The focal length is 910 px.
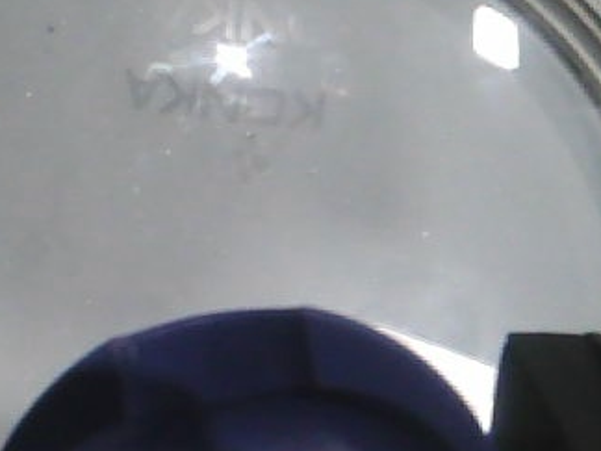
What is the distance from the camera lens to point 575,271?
0.172 m

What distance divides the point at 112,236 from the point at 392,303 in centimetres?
5.2

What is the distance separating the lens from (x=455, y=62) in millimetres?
159

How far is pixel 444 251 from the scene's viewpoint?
167 mm

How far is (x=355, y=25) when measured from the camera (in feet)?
0.508

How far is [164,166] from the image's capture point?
155 millimetres

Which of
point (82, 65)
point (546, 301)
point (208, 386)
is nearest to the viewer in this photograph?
point (208, 386)

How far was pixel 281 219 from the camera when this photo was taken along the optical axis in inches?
6.32

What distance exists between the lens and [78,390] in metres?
0.100

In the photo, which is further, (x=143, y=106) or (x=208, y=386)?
(x=143, y=106)

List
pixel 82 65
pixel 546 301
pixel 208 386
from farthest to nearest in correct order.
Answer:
pixel 546 301 > pixel 82 65 > pixel 208 386

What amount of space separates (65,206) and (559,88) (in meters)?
0.088

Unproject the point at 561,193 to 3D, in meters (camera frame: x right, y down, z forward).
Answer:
(0.046, -0.006, 0.168)

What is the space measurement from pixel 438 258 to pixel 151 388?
77 millimetres

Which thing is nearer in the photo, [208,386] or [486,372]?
[208,386]

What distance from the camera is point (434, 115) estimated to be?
16.1 centimetres

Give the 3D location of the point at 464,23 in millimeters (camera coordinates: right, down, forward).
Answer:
(28, -35, 158)

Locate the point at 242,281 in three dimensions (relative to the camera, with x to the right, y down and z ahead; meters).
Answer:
(-0.010, 0.010, 0.162)

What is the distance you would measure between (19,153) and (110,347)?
61 millimetres

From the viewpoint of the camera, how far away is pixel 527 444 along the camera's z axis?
10.0 centimetres

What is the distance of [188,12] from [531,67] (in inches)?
2.36
